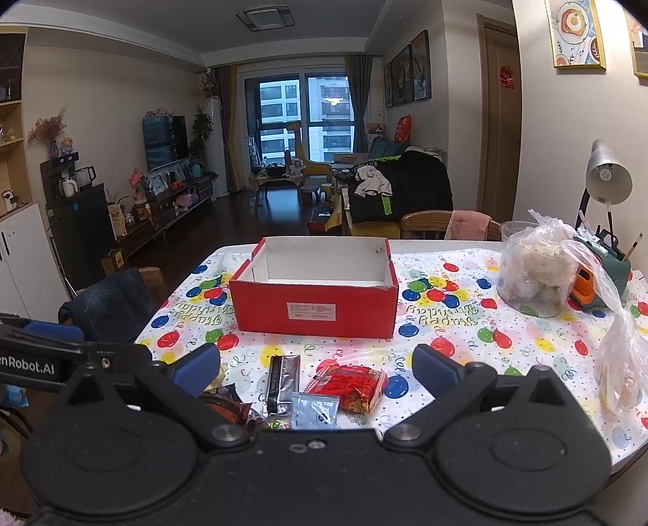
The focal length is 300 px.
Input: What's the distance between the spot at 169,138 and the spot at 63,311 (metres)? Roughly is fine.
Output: Straight line: 3.89 m.
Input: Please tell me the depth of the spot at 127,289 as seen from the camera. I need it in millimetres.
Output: Maybe 703 mm.
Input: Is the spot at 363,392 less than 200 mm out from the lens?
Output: nope
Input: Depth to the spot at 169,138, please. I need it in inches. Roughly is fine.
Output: Depth: 138 in.
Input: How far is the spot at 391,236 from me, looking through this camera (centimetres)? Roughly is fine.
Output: Around 233 cm.
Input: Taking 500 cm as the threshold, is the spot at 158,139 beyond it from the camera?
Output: nope
